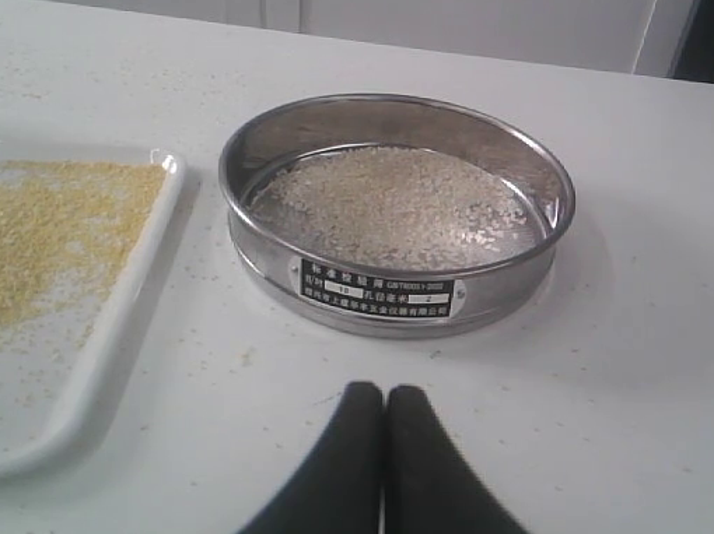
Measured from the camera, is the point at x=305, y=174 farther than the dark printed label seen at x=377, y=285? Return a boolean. True
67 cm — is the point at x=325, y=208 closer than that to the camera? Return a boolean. True
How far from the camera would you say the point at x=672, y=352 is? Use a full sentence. Relative to the camera, the point at x=672, y=352 sits at a depth of 35.5 cm.
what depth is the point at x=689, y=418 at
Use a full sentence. In this image, the depth of the point at x=689, y=418 is roughly 32.1 cm.
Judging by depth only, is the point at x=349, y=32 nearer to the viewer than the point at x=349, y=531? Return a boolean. False
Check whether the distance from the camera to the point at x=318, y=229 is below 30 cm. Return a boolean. False
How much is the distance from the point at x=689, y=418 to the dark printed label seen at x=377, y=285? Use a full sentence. The dark printed label seen at x=377, y=285 lies at a distance from the point at x=689, y=418 of about 15.9 cm.
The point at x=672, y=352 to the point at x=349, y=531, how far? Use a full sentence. The real-world distance between the point at x=672, y=352 and the point at x=349, y=531 is approximately 32.7 cm.
